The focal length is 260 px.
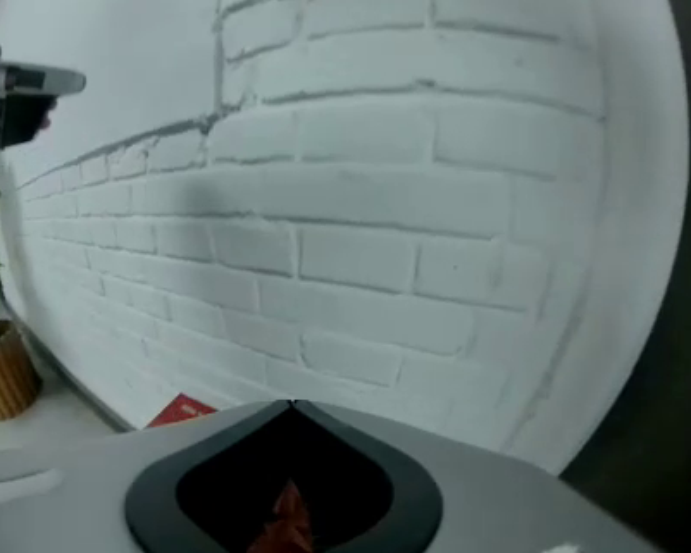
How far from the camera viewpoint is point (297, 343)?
1.010ft

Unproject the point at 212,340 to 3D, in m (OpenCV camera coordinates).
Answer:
(-0.199, 0.097, 0.352)

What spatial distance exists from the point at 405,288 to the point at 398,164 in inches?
4.47

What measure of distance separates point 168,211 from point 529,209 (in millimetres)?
410

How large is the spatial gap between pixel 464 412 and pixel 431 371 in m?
0.073

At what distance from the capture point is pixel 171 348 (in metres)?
0.395

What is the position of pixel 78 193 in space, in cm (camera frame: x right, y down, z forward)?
(-52.9, -17.7, 34.7)

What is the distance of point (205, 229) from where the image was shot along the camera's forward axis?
29.2 centimetres

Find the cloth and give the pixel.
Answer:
(285, 522)

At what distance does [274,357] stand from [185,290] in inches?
6.59

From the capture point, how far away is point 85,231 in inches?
14.76

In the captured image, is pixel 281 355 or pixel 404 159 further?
pixel 281 355

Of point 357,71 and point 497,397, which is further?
point 497,397

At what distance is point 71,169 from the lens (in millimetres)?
333

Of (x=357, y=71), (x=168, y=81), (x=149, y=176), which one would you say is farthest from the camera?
(x=149, y=176)

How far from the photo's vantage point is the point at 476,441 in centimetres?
28.8

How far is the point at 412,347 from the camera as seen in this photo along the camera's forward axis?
0.269 meters

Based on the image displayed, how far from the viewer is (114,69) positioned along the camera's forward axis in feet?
0.801
